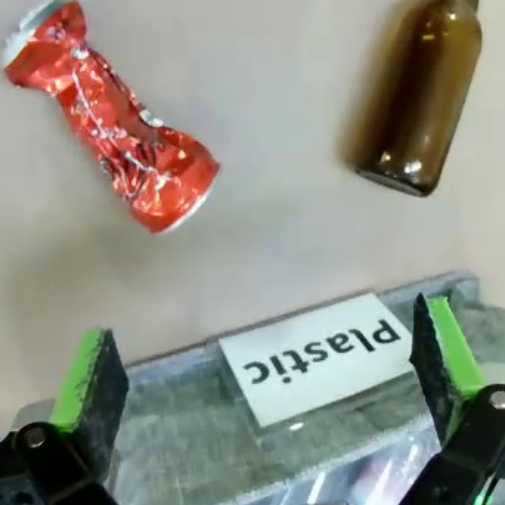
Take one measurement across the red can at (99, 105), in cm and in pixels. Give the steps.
Physical size ≈ 12.6 cm
Opposite edges: (23, 18), (194, 212)
Size in the image = √((194 - 23)² + (212 - 18)²) = 259 px
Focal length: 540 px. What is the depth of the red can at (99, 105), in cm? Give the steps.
Depth = focal length × physical size / size in the image = 540 × 12.6 / 259 = 26.3 cm
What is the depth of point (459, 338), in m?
0.12
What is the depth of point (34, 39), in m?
0.23
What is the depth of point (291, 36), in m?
0.32
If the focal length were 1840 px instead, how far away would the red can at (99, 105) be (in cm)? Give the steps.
Depth = focal length × physical size / size in the image = 1840 × 12.6 / 259 = 89.5 cm
